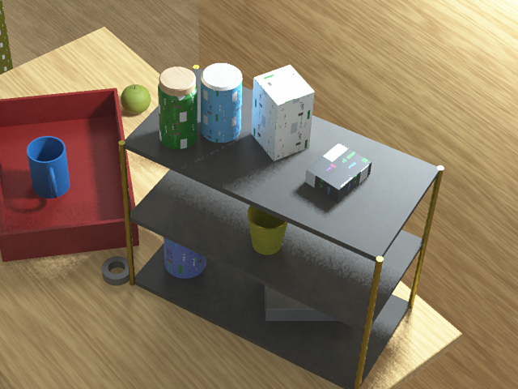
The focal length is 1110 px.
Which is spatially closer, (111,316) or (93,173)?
(111,316)

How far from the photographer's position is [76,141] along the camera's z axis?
7.659 ft

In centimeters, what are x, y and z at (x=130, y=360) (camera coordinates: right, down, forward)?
(-22.7, 29.3, 196.4)

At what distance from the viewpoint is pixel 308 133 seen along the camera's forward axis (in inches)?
70.78

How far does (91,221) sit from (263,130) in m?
0.538

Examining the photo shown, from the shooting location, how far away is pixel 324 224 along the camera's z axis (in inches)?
67.26

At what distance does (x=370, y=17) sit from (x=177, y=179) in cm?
57.5

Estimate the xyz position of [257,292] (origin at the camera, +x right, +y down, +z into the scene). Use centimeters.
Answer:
(-0.2, 18.1, 206.4)

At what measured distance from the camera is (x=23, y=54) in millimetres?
3976

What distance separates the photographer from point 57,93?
2328mm

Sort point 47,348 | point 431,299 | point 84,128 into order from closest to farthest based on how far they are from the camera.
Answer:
point 47,348 → point 84,128 → point 431,299

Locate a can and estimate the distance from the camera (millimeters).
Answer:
(221, 103), 1755 millimeters

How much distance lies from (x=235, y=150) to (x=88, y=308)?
0.452 m

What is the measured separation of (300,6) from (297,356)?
857mm

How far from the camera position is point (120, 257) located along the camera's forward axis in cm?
210.0

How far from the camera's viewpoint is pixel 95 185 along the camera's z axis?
7.379ft

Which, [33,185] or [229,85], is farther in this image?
[33,185]

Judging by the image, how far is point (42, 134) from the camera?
2.344 m

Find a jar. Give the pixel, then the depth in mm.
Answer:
[177,108], 1737 mm
